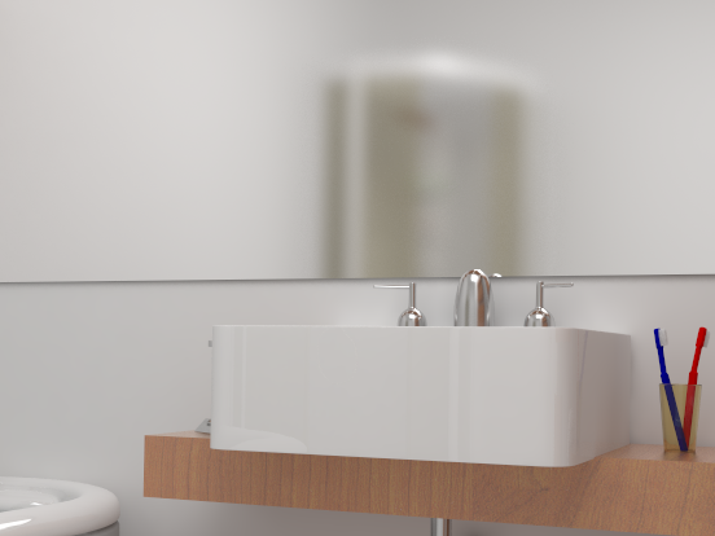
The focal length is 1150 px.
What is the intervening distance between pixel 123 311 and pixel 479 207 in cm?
91

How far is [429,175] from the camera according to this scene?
2.46 metres

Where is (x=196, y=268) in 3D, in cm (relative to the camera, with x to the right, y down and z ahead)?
(-37, 0, 267)

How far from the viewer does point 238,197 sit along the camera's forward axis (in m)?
2.64

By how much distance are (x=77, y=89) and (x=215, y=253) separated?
567mm

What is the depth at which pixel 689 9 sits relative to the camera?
227cm

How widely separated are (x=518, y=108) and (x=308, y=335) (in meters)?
0.75

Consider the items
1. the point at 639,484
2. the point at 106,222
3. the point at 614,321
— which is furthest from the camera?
the point at 106,222

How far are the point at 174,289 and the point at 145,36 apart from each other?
606 millimetres

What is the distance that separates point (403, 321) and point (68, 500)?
882mm

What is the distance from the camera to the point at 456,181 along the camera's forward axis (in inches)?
95.7

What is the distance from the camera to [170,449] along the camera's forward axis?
7.40 feet

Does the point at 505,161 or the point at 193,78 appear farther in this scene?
the point at 193,78

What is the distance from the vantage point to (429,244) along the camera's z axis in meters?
2.44

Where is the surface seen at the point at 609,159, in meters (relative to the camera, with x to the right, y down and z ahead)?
(0.50, -0.22, 2.30)

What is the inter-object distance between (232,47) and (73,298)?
721 mm

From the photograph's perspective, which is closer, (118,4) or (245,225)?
(245,225)

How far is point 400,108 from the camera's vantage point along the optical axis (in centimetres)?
249

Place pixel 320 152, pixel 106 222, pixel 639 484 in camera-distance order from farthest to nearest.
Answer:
pixel 106 222, pixel 320 152, pixel 639 484

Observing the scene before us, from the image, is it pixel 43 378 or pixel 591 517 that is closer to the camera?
pixel 591 517

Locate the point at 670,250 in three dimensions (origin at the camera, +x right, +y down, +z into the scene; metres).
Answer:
(0.61, -0.03, 2.24)

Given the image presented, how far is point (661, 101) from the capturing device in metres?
2.27

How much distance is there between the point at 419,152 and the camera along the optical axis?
8.10ft
